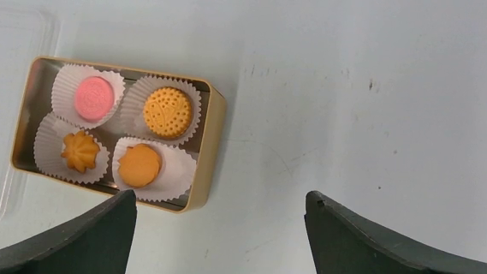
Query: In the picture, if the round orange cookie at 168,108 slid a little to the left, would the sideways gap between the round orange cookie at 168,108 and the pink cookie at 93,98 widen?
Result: no
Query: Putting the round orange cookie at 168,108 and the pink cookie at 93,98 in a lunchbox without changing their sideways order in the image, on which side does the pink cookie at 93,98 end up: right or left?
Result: left
